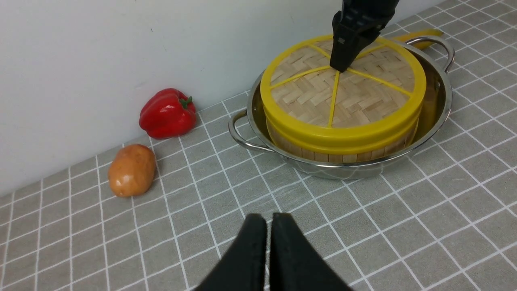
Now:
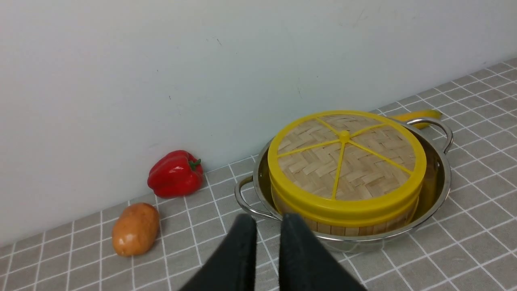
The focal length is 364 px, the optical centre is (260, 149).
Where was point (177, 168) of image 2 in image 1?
[167, 107]
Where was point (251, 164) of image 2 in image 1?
[244, 99]
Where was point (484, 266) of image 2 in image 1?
[484, 185]
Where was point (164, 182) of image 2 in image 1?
[156, 122]
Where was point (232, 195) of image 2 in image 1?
[227, 131]
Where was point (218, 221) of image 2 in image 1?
[215, 158]
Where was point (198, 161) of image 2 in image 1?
[190, 98]
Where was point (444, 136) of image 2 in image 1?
[445, 57]
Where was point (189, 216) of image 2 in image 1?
[185, 155]
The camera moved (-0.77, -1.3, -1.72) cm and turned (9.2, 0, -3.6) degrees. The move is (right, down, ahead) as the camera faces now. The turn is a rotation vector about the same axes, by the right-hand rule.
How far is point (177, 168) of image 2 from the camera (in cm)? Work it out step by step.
Match in image 1: (167, 107)
Lens distortion: small
With the camera's turn undone = (167, 107) rotated by (-9.2, 0, 3.6) degrees = (169, 160)
Parallax in x = 169 − 177 = -8 px, too small to triangulate
Estimated depth ≈ 60.3 cm
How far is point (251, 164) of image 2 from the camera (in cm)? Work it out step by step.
Match in image 1: (244, 99)
Lens distortion: small
With the camera's turn undone = (244, 99) rotated by (-9.2, 0, 3.6) degrees = (245, 157)
Parallax in y = 157 − 164 = -7 px, too small to triangulate
Estimated depth ≈ 68.2 cm
